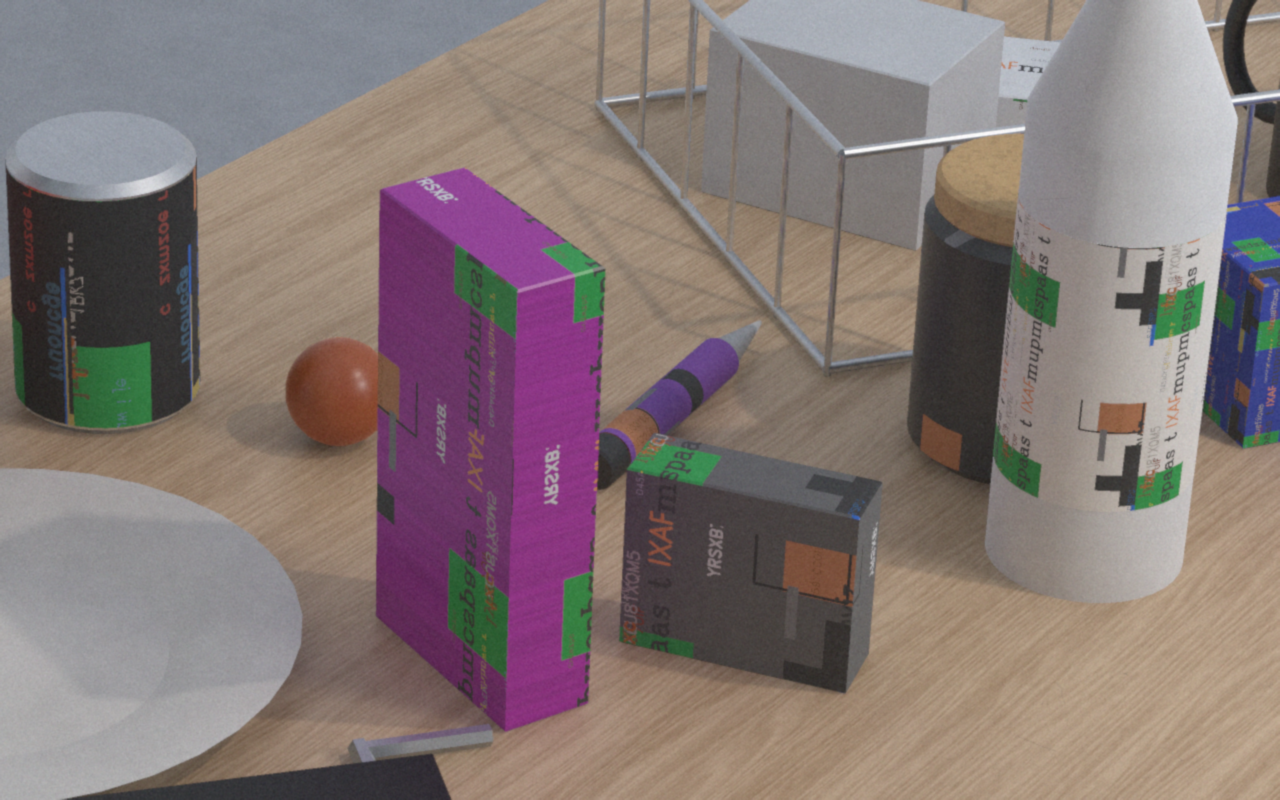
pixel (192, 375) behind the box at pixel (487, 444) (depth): 0.23 meters.
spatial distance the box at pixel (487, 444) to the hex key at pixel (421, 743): 0.11 meters.
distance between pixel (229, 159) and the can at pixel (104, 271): 2.39 meters.
